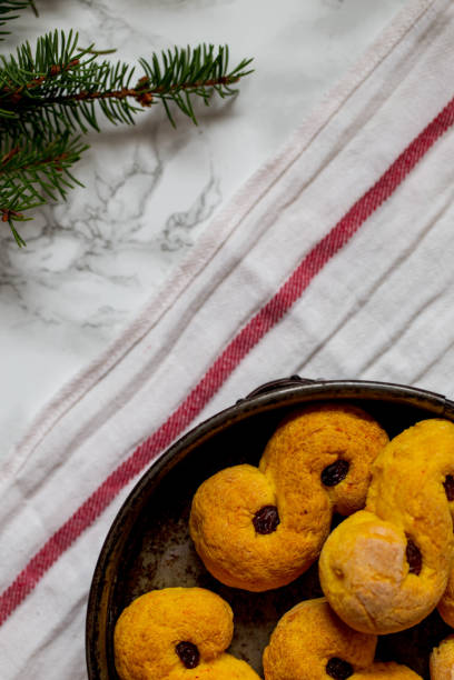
Prompt: Would you say the golden yellow bun @ <285, 497> is wider than 20 mm? Reply YES or NO.
Response: YES.

Prompt: Roughly how long would you say the golden yellow bun @ <285, 497> is in mm?
Response: 100

